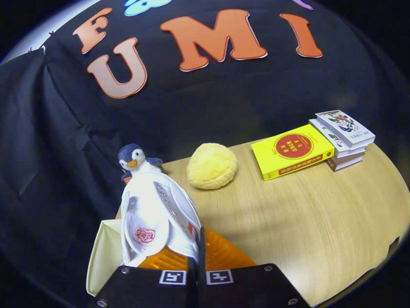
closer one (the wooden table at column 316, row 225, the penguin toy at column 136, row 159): The wooden table.
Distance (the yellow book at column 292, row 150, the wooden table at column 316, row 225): 273 mm.
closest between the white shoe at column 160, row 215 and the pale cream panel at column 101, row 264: The white shoe.
